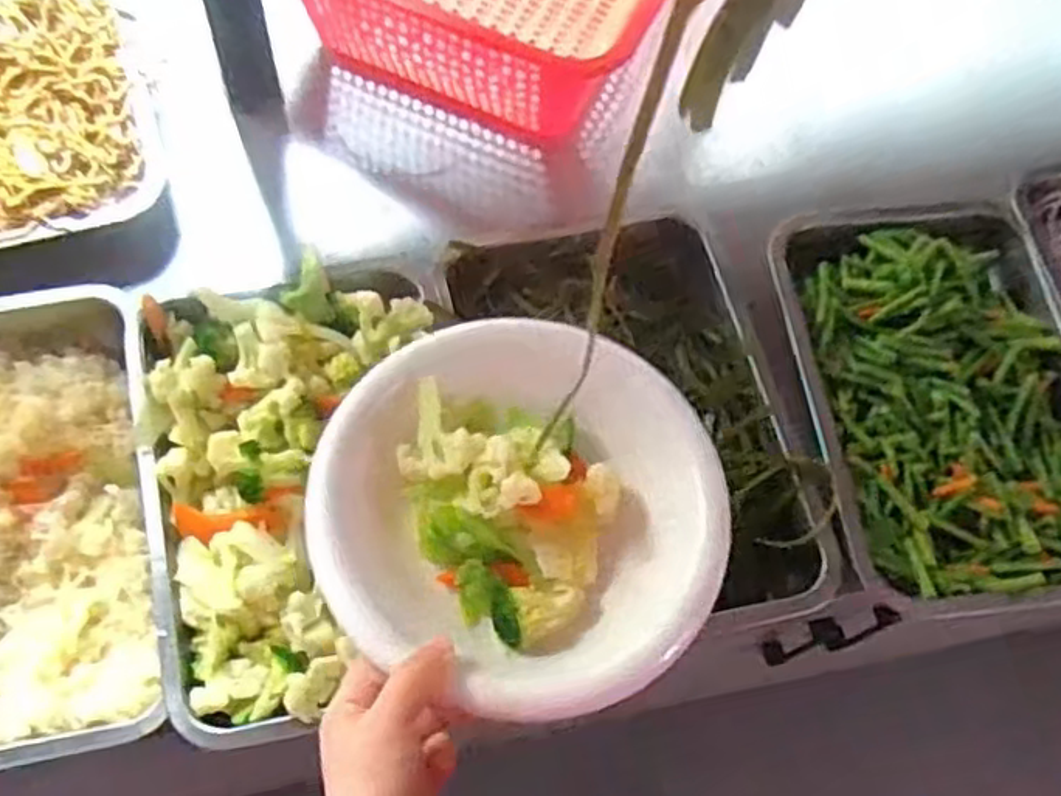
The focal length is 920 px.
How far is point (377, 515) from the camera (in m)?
0.470
